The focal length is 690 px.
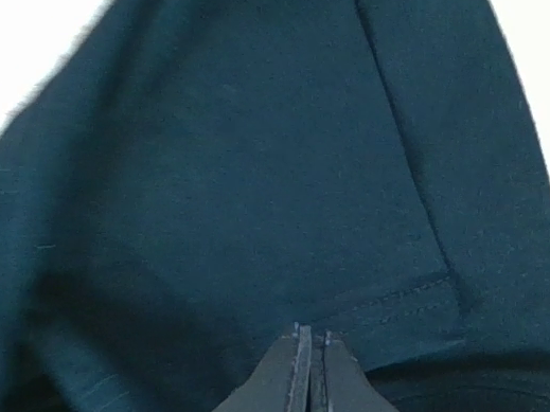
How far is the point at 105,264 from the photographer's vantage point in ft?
0.725

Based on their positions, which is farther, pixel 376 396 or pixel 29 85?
pixel 29 85

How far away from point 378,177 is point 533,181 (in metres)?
0.046

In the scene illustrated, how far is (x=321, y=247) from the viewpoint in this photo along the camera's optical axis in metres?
0.211

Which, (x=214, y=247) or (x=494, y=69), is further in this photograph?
(x=214, y=247)

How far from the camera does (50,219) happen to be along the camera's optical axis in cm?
21.3

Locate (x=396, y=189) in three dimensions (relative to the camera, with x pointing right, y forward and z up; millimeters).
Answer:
(37, 204, 5)

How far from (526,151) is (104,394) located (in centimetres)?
14.6

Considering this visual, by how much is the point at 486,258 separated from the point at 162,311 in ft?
0.342

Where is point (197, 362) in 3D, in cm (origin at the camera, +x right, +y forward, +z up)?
(-2.5, 22.1, -5.1)

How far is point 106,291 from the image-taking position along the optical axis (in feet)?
0.725

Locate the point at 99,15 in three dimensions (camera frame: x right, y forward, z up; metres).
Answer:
(-0.048, 0.197, 0.052)

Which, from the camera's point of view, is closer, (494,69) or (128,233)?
(494,69)

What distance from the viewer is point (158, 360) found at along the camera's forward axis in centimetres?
21.9

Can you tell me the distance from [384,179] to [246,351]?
0.072 m

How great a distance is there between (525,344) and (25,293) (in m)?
0.157

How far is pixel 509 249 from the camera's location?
0.672 ft

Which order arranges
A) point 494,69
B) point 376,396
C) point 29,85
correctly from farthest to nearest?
point 29,85
point 494,69
point 376,396

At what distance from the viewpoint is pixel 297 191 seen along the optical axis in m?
0.208

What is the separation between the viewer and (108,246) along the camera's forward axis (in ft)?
0.721

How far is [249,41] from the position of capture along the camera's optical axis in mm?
196

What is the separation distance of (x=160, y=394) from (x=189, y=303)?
0.030 m

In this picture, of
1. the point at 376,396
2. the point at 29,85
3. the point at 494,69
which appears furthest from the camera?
the point at 29,85
